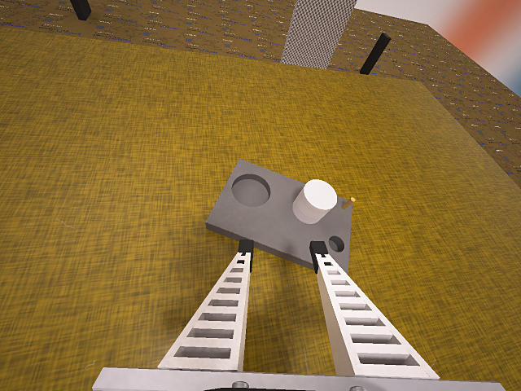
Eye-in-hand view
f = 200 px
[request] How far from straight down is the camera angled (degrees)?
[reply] 33
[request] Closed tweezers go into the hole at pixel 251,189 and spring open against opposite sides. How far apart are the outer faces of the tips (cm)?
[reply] 4.1
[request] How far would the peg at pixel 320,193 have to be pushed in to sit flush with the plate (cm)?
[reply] 3.2
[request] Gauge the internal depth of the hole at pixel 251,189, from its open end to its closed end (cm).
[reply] 1.0
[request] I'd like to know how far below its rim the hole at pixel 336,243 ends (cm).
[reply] 1.3
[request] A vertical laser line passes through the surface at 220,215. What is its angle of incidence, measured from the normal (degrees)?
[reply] 0
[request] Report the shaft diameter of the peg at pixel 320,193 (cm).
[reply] 3.2
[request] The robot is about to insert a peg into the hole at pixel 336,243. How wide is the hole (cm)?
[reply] 1.7
